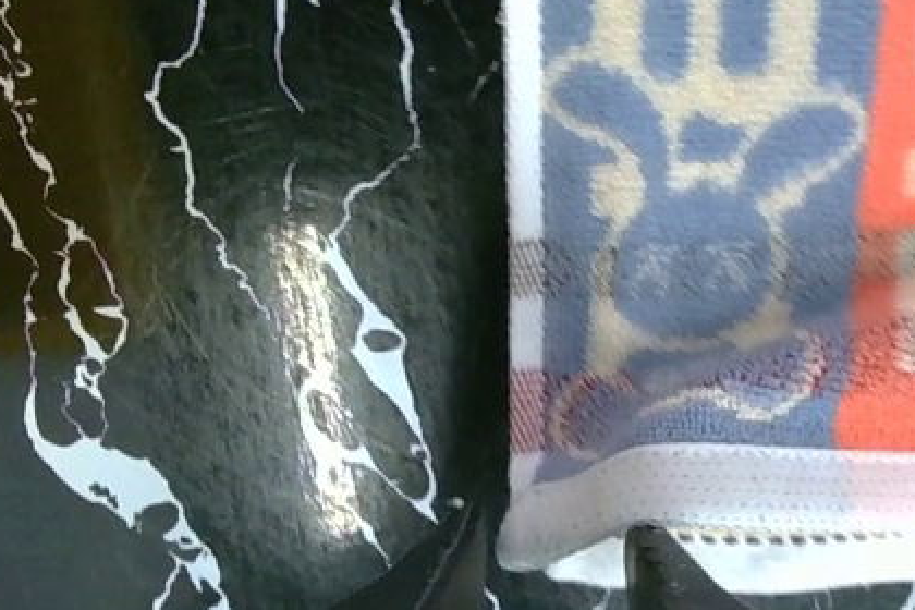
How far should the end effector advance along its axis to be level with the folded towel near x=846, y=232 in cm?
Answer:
5.2 cm
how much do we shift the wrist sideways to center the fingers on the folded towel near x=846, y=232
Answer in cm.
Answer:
5.5 cm right
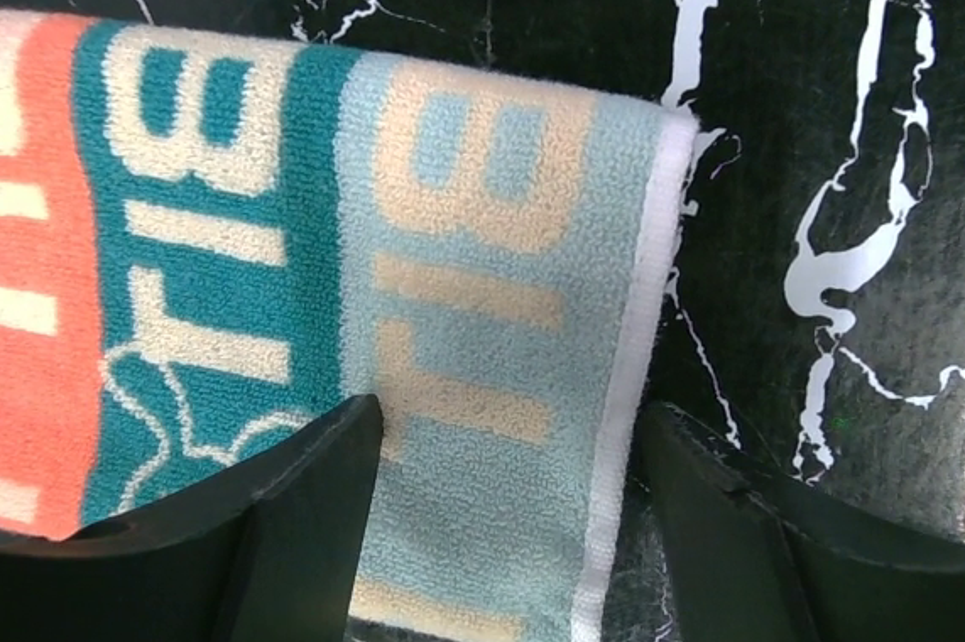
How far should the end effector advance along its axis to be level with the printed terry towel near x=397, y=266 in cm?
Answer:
1.8 cm
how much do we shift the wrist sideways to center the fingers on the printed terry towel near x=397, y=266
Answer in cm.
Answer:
2.3 cm left
